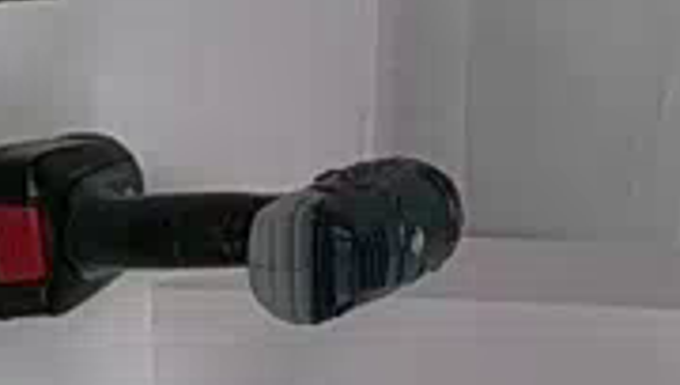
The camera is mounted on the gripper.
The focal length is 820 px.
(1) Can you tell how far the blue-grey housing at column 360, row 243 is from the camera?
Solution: About 0.267 metres
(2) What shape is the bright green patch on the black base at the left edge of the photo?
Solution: The patch on the black base is red, not green, and it looks roughly rectangular.
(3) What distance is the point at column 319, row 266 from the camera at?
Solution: About 0.259 metres
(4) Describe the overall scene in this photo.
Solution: A dark object that looks like a power tool lies sideways, with a bulky base at the left, a narrow handle and a wider head with a grey end. Behind and around it are plain, pale grey surfaces, and the picture is rather blurry.
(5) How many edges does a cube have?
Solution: A cube has twelve edges.
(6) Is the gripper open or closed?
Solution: Can't tell; no gripper fingers are visible
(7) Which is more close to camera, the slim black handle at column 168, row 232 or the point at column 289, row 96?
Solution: The slim black handle at column 168, row 232
